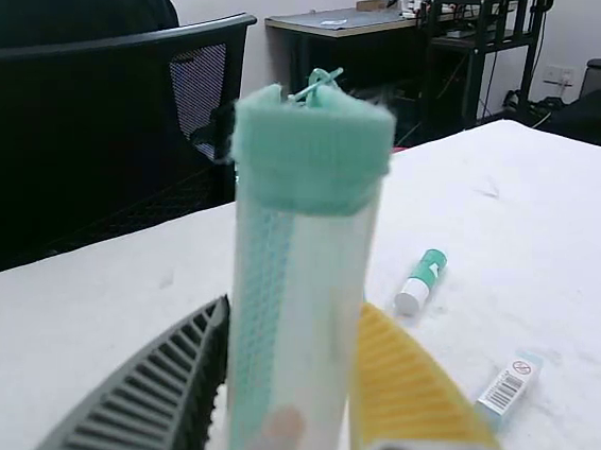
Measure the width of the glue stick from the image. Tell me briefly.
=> It measures about 0.8 inches.
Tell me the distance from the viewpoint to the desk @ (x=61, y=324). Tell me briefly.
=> Depth: 16.1 inches.
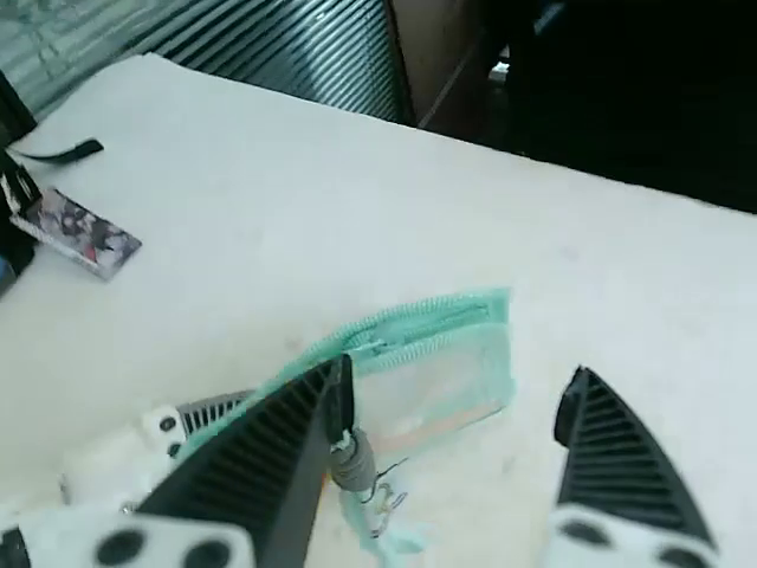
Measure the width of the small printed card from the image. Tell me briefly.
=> It measures about 1.8 inches.
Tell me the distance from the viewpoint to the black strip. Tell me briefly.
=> Depth: 24.1 inches.
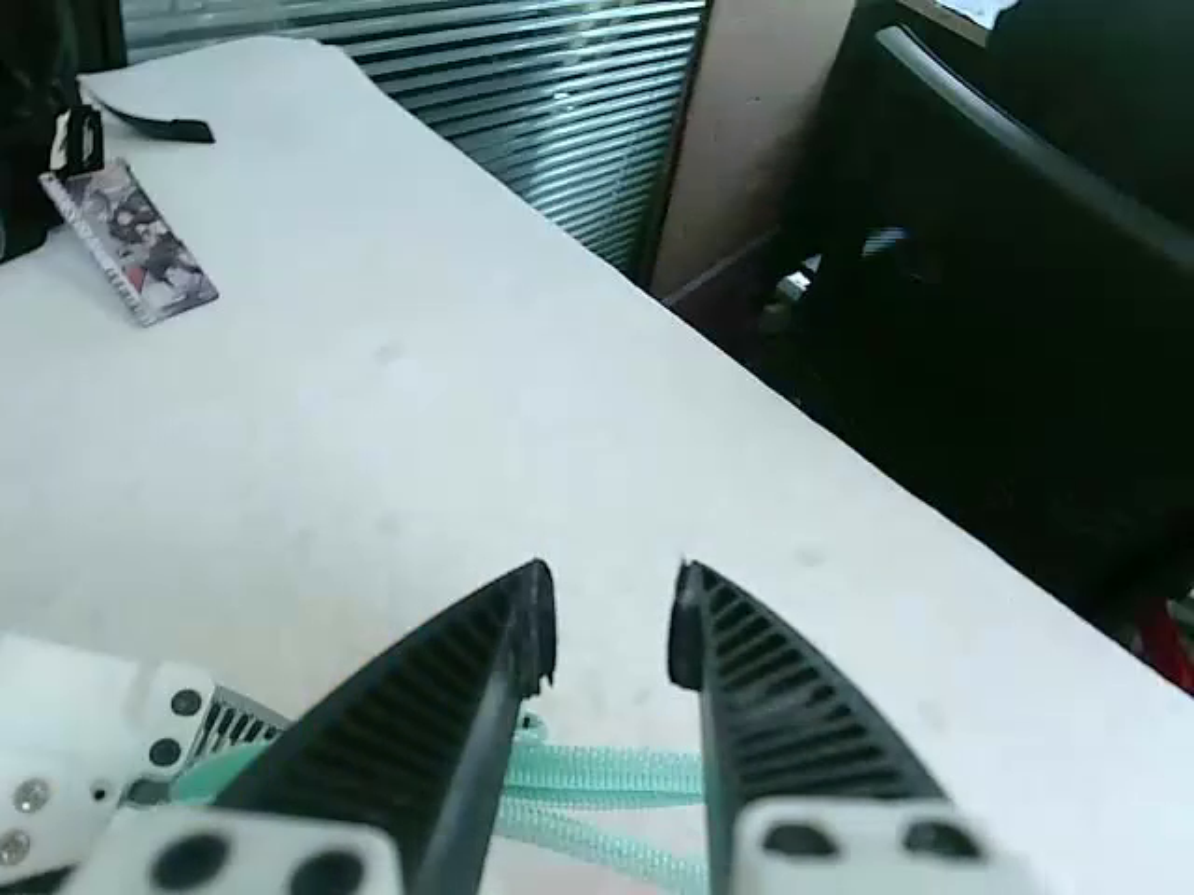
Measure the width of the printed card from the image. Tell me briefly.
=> It measures about 1.9 inches.
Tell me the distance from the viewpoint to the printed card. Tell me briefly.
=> Depth: 19.7 inches.
